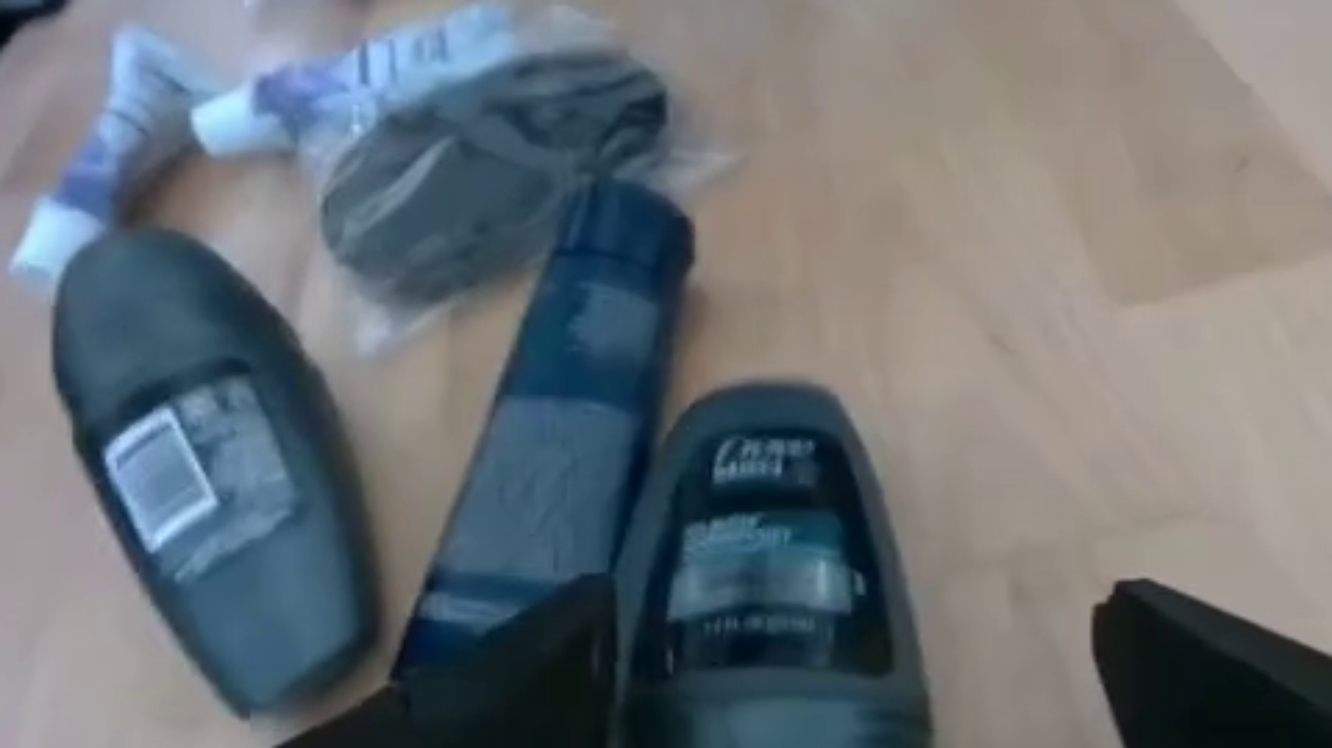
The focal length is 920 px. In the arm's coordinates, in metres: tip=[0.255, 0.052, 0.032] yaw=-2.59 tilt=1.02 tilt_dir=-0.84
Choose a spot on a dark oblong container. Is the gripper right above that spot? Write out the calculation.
Dark oblong container: at (777, 643)
Spot straight below the gripper: (866, 639)
Error right in the image ≈ -0.011 m
Error up in the image ≈ -0.001 m
Image right, in the arm's axes = (cos(yaw), sin(yaw)) = (cos(-2.59), sin(-2.59)) = (-0.852, -0.524)
Image up, in the arm's axes = (-sin(yaw), cos(yaw)) = (0.524, -0.852)
Move = error right × image right + error up × image up = -0.011 × (-0.852, -0.524) + (-0.001) × (0.524, -0.852) = (0.009, 0.007) m
Goal = tip + move = (0.255, 0.052) + (0.009, 0.007) = (0.264, 0.059) m
Distance to move = √(0.009² + 0.007²) = 0.011 m
Lined up (within 0.02 m)? 0.011 < 0.02, so yes
